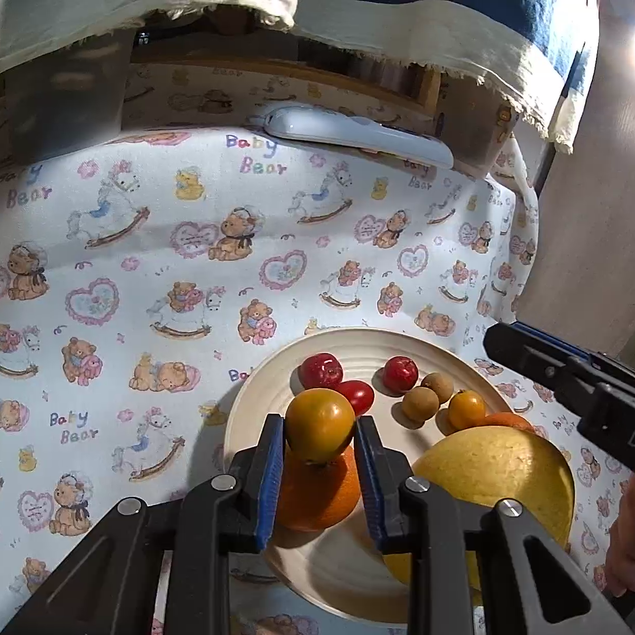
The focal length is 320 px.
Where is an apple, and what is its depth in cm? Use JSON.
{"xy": [321, 369], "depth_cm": 19.6}
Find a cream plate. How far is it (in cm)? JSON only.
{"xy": [336, 568], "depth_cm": 12.3}
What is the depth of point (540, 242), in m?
0.312
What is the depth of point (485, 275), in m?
0.312
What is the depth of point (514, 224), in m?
0.330
